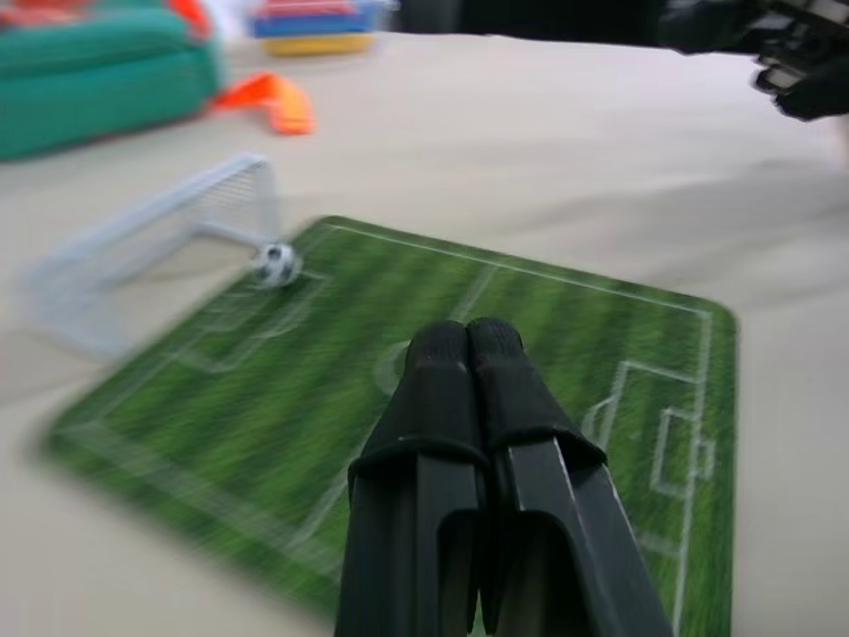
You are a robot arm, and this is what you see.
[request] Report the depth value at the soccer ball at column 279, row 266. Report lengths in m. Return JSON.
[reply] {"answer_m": 0.278}
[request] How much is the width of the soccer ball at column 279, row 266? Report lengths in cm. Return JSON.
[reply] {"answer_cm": 2.5}
